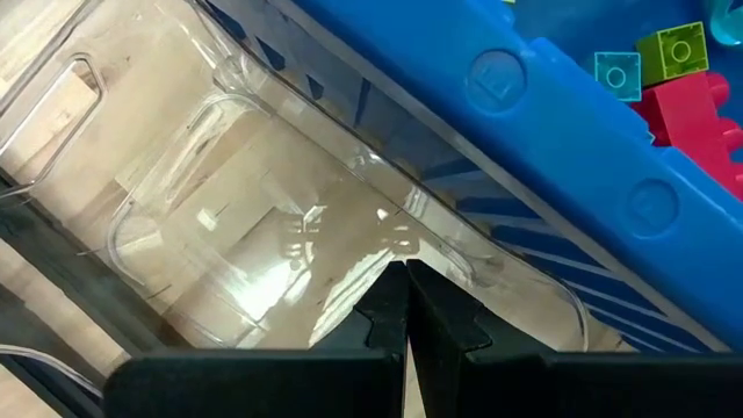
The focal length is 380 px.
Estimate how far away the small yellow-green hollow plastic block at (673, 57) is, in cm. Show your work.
Physical size ≈ 3.3 cm
Edge pixels: (667, 29), (678, 77)
Size in the image = √((678 - 667)² + (77 - 29)²) = 49 px
Depth = focal length · physical size / size in the image = 380 · 3.3 / 49 = 25.6 cm
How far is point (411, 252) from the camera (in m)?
0.265
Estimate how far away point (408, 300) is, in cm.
7.9
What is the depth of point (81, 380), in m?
0.239
